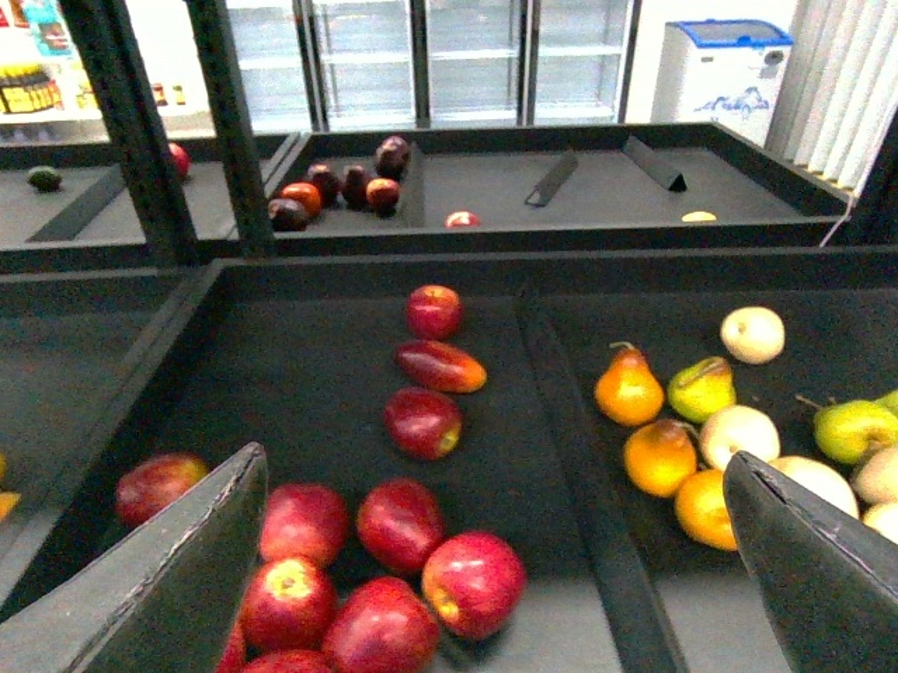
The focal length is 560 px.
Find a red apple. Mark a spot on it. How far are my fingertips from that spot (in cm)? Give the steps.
Where the fingertips would meet: pixel (493, 468), depth ≈ 10.0 cm
Red apple: pixel (474, 575), depth ≈ 45.0 cm
Forward = object depth - fingertip depth = 45.0 - 10.0 = 35.0 cm
Right of the fingertips ≈ 1.3 cm
Down from the fingertips ≈ 16.6 cm
Straight-line distance = √(forward² + right² + down²) = √(35.0² + 1.3² + 16.6²) = 38.8 cm
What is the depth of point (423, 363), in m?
0.738
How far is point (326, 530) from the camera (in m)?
0.510
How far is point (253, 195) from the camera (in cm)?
90.7
